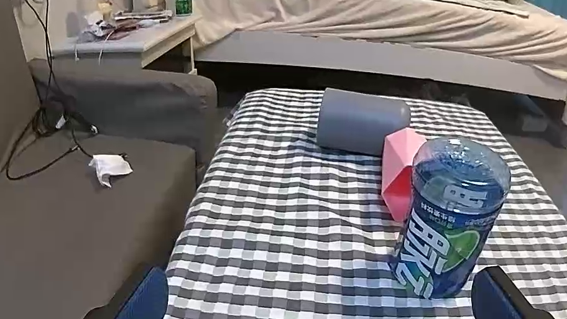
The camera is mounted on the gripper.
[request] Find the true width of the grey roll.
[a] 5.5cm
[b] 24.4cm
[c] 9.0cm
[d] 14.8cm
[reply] c
